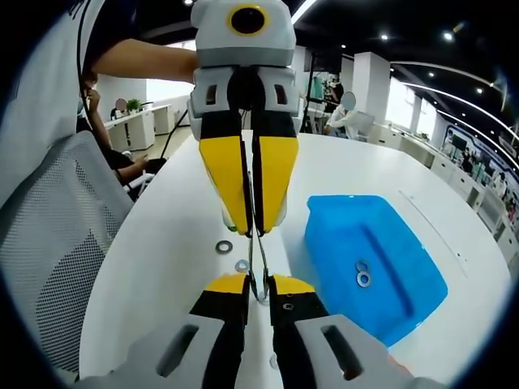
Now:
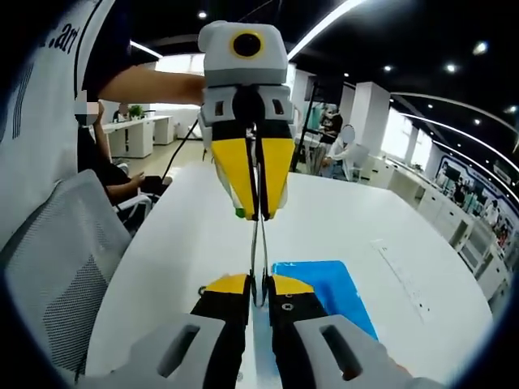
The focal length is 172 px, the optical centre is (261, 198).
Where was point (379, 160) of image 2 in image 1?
[385, 128]
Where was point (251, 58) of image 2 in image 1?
moved
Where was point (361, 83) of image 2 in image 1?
[359, 53]
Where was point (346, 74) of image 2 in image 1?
[343, 46]
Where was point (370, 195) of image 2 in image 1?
[382, 155]
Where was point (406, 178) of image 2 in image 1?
[414, 145]
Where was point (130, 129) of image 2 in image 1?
[129, 123]
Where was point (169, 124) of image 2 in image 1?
[169, 113]
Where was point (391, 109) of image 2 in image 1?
[392, 78]
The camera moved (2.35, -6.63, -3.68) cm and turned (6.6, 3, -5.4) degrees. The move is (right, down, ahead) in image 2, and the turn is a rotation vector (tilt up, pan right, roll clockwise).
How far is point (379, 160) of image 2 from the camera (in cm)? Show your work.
Same point in image 1: (385, 128)
Lens distortion: too large to triangulate
Depth by eye ≈ 279.3 cm
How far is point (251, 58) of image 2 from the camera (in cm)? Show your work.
Same point in image 1: it moved, so can't triangulate
Depth by eye ≈ 11.3 cm
